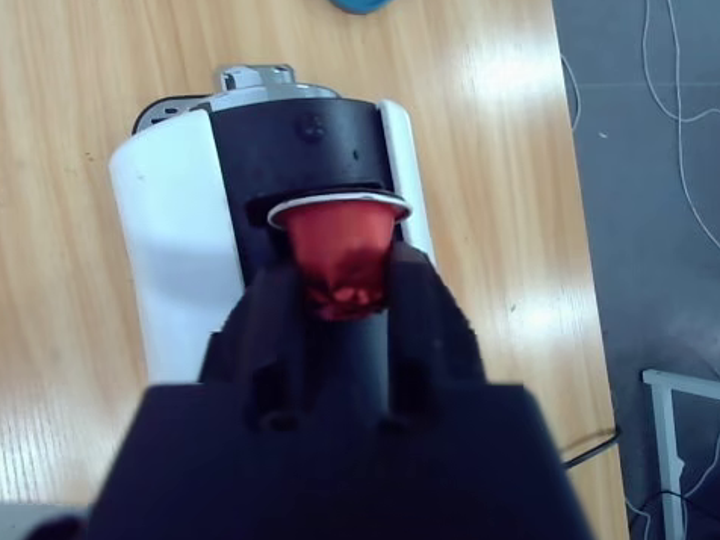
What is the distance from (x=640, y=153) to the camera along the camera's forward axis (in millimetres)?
1674

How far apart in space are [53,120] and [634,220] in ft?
5.927

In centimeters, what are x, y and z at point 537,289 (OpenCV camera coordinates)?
(17.1, 1.9, 44.0)

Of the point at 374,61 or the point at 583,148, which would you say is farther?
the point at 583,148

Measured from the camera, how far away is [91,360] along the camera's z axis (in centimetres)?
28.3

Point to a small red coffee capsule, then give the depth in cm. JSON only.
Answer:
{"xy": [341, 256], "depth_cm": 10.5}

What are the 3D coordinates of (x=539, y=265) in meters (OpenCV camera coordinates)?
(0.173, -0.004, 0.442)

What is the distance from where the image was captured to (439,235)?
396mm

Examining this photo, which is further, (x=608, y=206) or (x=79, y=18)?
(x=608, y=206)

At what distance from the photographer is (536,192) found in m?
0.442

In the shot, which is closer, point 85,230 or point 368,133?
point 368,133

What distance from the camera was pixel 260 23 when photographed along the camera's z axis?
13.24 inches

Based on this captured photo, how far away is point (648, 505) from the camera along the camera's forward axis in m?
1.647

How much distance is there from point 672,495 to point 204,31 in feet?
6.843

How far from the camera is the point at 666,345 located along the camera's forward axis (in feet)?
5.584

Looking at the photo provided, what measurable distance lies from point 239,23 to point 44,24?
126 millimetres

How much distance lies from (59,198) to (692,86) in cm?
224.0

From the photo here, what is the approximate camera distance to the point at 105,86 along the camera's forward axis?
0.956 ft
